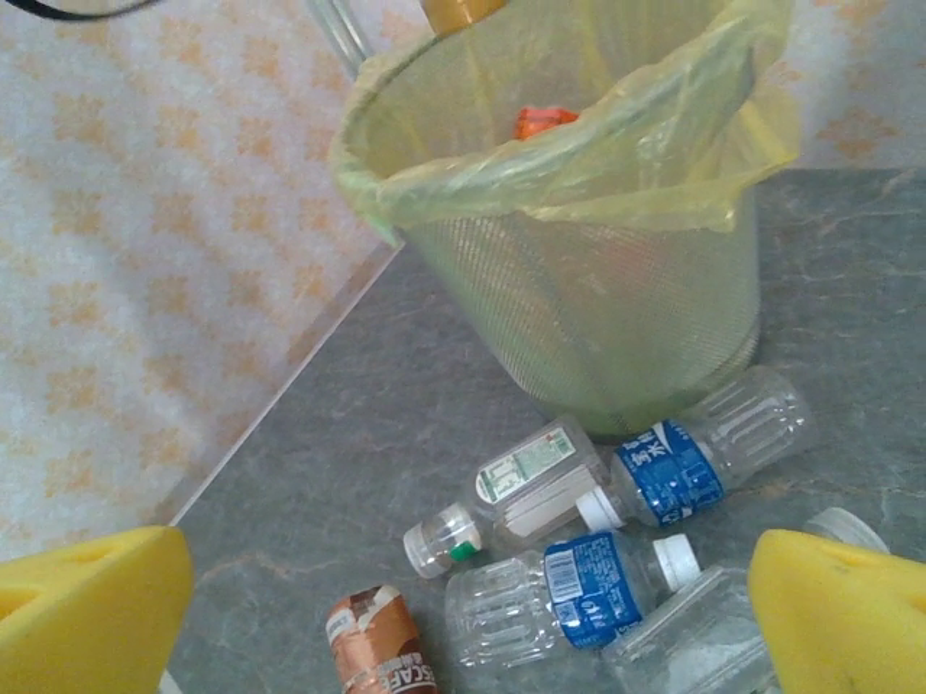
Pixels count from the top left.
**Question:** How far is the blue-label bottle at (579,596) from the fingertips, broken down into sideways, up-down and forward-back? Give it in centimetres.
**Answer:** Right 6.5 cm; down 21.0 cm; forward 16.6 cm.

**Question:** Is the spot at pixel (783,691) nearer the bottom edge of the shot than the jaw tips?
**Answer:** Yes.

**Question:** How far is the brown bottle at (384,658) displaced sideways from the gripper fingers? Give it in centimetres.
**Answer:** Left 5.6 cm.

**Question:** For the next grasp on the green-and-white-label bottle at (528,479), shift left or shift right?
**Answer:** Right.

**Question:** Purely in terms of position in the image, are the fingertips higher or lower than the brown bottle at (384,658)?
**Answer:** Higher.

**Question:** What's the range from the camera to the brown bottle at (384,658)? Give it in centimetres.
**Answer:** Approx. 37.0 cm.

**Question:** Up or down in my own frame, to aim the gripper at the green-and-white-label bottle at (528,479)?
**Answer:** Down.

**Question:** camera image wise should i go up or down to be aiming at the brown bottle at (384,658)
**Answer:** Down.

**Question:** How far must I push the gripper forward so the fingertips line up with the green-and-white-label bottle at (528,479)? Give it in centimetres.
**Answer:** Approx. 25.2 cm.

